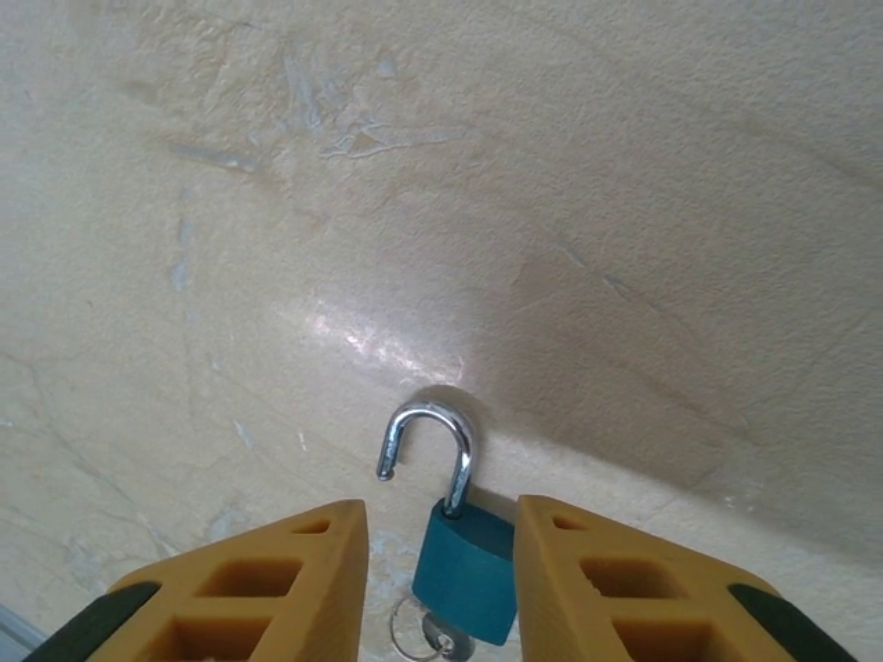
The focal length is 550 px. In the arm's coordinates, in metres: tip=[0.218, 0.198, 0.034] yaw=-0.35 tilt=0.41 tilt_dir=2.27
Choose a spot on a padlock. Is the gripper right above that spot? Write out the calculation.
Padlock: at (467, 586)
Going straight down, the gripper lands at: (484, 457)
Gap right in the image ≈ 0.000 m
Gap up in the image ≈ -0.026 m
Image right, in the arm's axes = (cos(yaw), sin(yaw)) = (cos(-0.35), sin(-0.35)) = (0.939, -0.343)
Image up, in the arm's axes = (-sin(yaw), cos(yaw)) = (0.343, 0.939)
Move = gap right × image right + gap up × image up = 0.000 × (0.939, -0.343) + (-0.026) × (0.343, 0.939) = (-0.009, -0.024) m
New position = tip + move = (0.218, 0.198) + (-0.009, -0.024) = (0.209, 0.174) m
Length of the move = √((-0.009)² + (-0.024)²) = 0.026 m
Lined up (within 0.02 m)? 0.026 ≥ 0.02, so no
